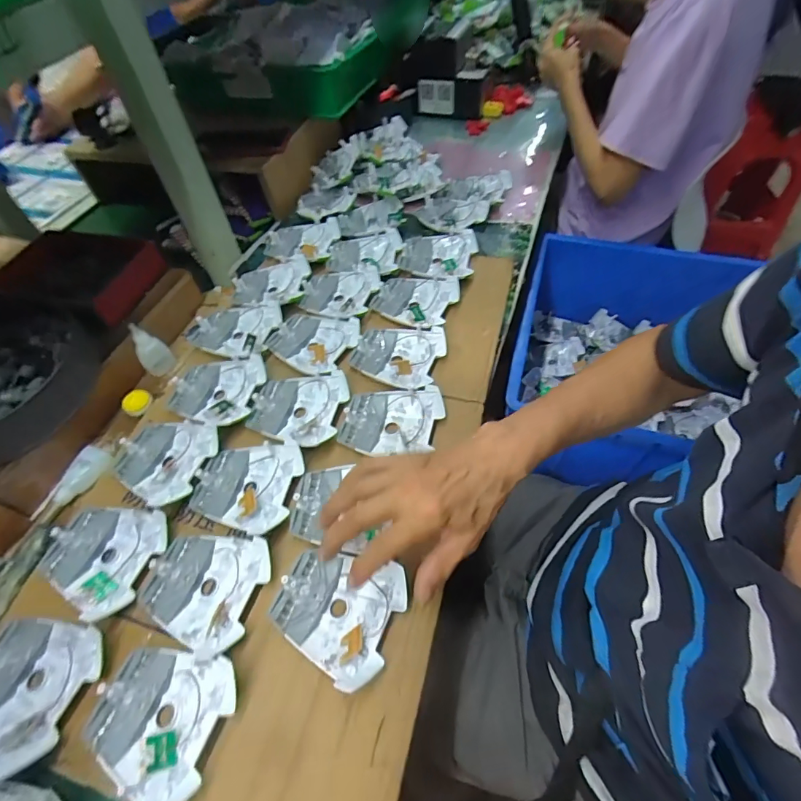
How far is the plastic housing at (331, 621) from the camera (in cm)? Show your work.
Endpoints: (394, 562), (342, 692)
Real span ~ 12.5 cm
Apparent span = sqrt((394 - 342)**2 + (692 - 562)**2) = 140 px
Focal length ~ 440 px
Distance = focal length * real span / apparent span = 440 * 12.5 / 140 = 39.3 cm
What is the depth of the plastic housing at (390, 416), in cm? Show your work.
Endpoints: (337, 429), (445, 415)
Real span ~ 12.3 cm
Apparent span = sqrt((445 - 337)**2 + (429 - 415)**2) = 109 px
Distance = focal length * real span / apparent span = 440 * 12.3 / 109 = 49.7 cm
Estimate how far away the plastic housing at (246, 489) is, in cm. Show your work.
Endpoints: (200, 473), (303, 473)
Real span ~ 10.8 cm
Apparent span = 303 - 200 = 103 px
Distance = focal length * real span / apparent span = 440 * 10.8 / 103 = 46.1 cm
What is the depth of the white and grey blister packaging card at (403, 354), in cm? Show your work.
Endpoints: (349, 358), (446, 354)
Real span ~ 12.3 cm
Apparent span = sqrt((446 - 349)**2 + (358 - 354)**2) = 97 px
Distance = focal length * real span / apparent span = 440 * 12.3 / 97 = 55.8 cm
